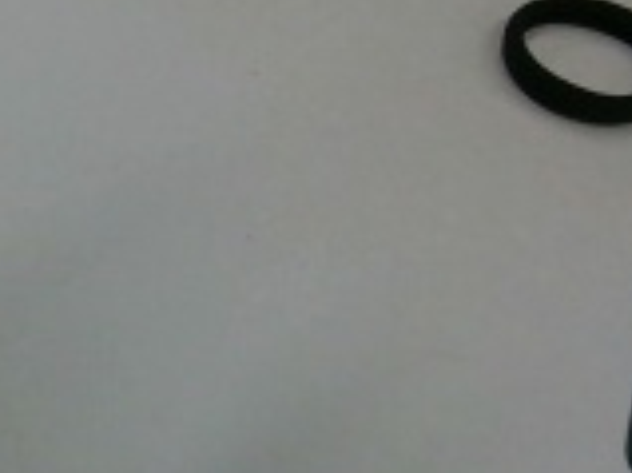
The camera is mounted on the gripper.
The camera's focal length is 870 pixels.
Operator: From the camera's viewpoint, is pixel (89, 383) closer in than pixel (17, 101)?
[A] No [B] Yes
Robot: B
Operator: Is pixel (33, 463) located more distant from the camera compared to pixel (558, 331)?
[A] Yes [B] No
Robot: B
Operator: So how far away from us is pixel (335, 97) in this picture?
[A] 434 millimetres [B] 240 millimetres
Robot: B
